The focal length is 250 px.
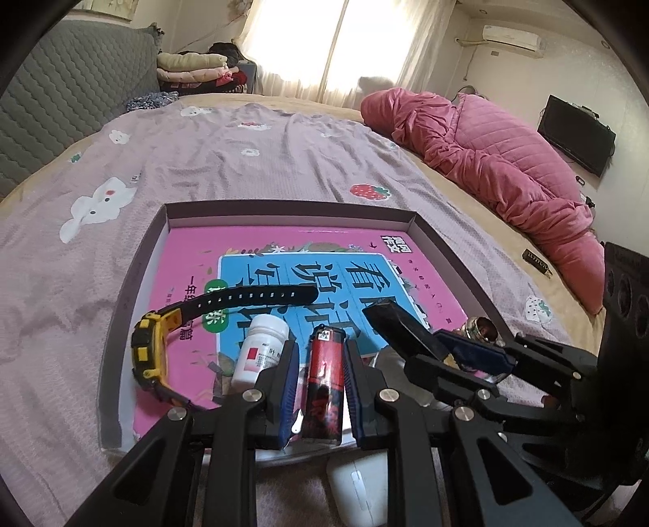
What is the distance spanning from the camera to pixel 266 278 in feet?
0.673

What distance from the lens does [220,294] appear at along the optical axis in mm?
158

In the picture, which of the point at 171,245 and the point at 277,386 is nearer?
the point at 277,386

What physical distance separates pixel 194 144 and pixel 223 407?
1.673 ft

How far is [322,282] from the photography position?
216 millimetres

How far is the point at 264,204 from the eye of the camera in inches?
9.67

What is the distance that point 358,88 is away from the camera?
215.5 cm

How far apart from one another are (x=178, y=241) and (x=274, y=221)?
0.338ft

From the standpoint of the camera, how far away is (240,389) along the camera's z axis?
0.120 m

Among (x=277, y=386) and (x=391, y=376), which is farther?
(x=391, y=376)

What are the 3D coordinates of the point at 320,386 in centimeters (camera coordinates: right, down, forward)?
(-0.1, 6.0, 13.7)

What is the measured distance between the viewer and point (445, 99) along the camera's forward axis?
0.757m

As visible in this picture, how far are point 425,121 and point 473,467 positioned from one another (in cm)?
97.2

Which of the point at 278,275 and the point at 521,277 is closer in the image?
the point at 278,275

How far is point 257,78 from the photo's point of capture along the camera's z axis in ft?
6.044

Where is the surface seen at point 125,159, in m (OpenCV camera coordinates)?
(-0.369, -0.232, 0.313)

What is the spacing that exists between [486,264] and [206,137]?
0.593 m

